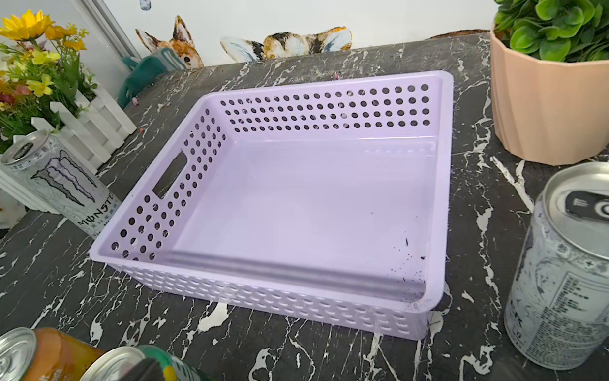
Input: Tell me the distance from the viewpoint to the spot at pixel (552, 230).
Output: That's 15.0 cm.
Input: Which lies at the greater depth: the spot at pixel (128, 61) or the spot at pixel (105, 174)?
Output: The spot at pixel (128, 61), I'd say.
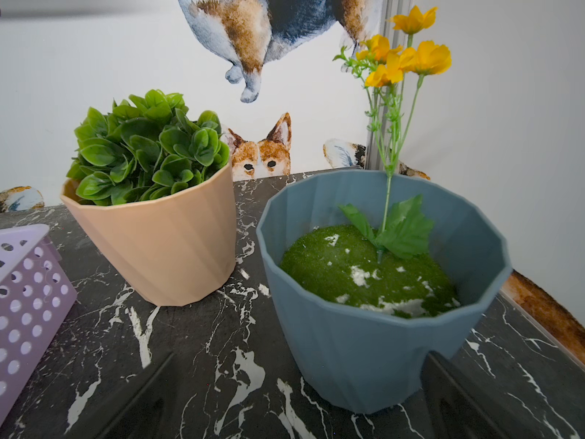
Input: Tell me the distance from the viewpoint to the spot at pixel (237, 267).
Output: That's 29.9 cm.
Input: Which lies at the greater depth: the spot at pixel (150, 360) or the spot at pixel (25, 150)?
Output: The spot at pixel (25, 150), I'd say.
